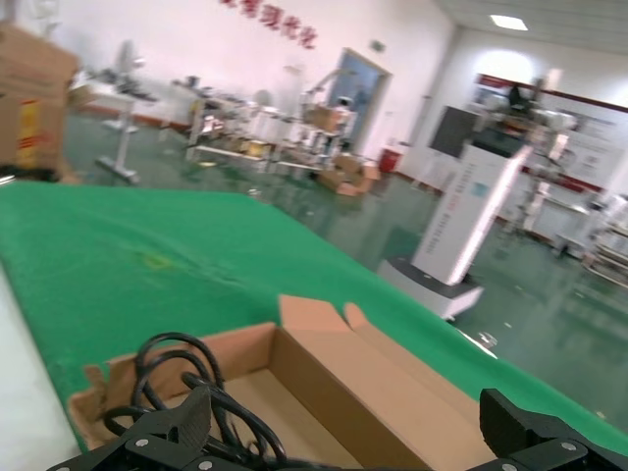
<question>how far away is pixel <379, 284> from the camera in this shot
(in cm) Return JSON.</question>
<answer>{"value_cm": 75.4}</answer>
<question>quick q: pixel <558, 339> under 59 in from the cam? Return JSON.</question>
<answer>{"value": false}</answer>
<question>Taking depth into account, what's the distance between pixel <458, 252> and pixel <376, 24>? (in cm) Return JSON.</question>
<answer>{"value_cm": 461.9}</answer>
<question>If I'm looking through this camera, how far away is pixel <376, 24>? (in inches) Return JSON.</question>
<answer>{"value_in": 220.4}</answer>
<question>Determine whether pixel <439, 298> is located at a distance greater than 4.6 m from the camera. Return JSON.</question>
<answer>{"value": false}</answer>
